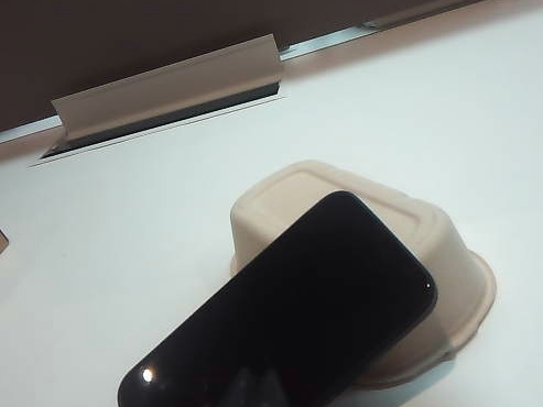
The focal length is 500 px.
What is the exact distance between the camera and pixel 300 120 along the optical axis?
564 mm

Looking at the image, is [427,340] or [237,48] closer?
[427,340]

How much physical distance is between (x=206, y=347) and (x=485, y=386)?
13.6 centimetres

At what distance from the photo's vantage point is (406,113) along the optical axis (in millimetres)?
487

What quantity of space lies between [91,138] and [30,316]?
0.406 meters

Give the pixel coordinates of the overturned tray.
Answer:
(432, 264)

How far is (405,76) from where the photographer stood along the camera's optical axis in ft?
1.855

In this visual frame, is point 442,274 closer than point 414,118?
Yes

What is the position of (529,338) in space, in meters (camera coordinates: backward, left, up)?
(-0.245, -0.129, -0.068)

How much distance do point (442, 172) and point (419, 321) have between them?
0.658 feet

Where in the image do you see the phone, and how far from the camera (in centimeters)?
(288, 323), 23.9 centimeters

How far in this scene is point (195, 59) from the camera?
2.424 ft

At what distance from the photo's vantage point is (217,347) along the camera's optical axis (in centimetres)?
25.2

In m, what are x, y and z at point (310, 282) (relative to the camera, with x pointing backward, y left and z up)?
(-0.243, -0.019, -0.038)

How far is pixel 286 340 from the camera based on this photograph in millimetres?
235

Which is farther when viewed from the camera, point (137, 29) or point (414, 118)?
point (137, 29)

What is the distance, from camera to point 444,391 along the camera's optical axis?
0.239 metres

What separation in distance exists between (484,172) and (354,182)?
0.112 metres

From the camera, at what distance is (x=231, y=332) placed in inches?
9.90
